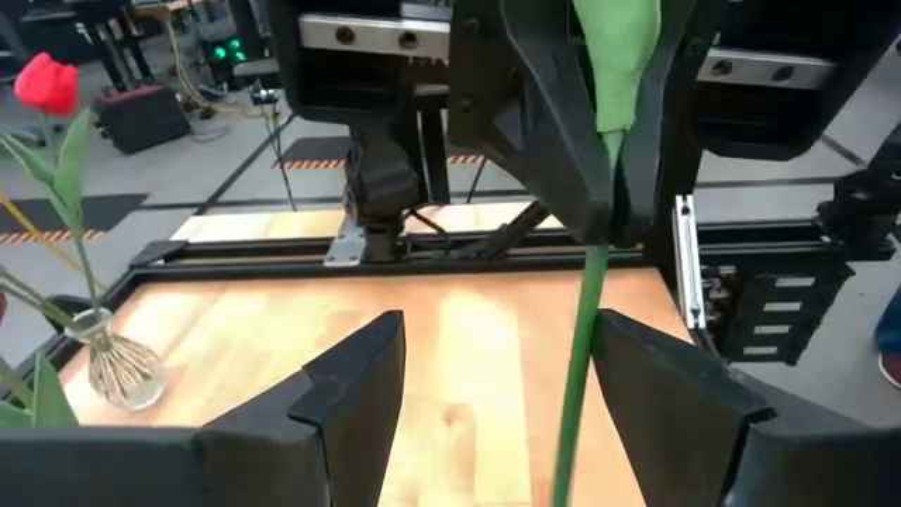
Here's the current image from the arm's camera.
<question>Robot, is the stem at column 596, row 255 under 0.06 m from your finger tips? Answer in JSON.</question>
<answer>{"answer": true}</answer>
